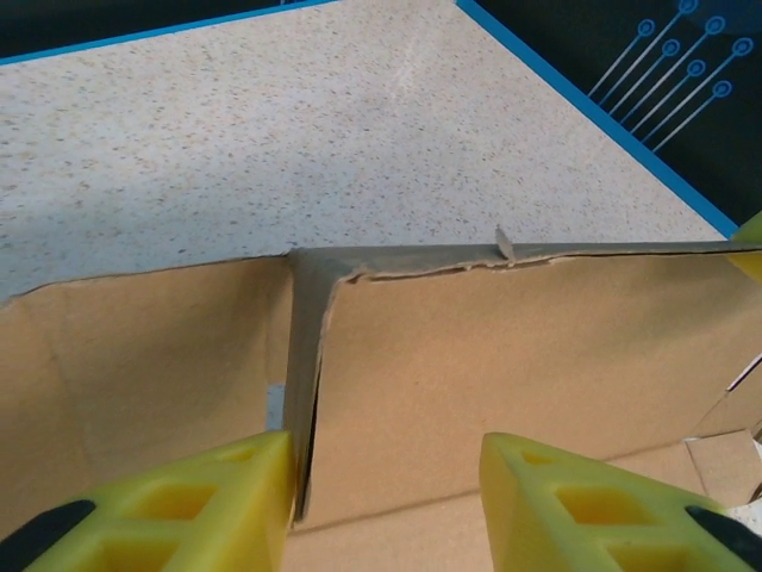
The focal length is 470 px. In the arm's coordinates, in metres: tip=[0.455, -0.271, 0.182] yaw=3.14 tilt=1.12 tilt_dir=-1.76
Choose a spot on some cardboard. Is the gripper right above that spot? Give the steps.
Cardboard: pixel (597, 350)
Spot straight below the gripper: (267, 541)
Gap right in the image: about 0.122 m
Gap up in the image: about 0.072 m
Image right, in the arm's axes = (cos(yaw), sin(yaw)) = (cos(3.14), sin(3.14)) = (-1.000, 0.002)
Image up, in the arm's axes = (-sin(yaw), cos(yaw)) = (-0.002, -1.000)
Move = gap right * image right + gap up * image up = 0.122 * (-1.000, 0.002) + 0.072 * (-0.002, -1.000) = (-0.122, -0.072) m
Goal = tip + move = (0.455, -0.271) + (-0.122, -0.072) = (0.333, -0.343) m
Distance to move = sqrt((-0.122)^2 + (-0.072)^2) = 0.142 m
Lined up (within 0.02 m)? 0.142 >= 0.02, so no
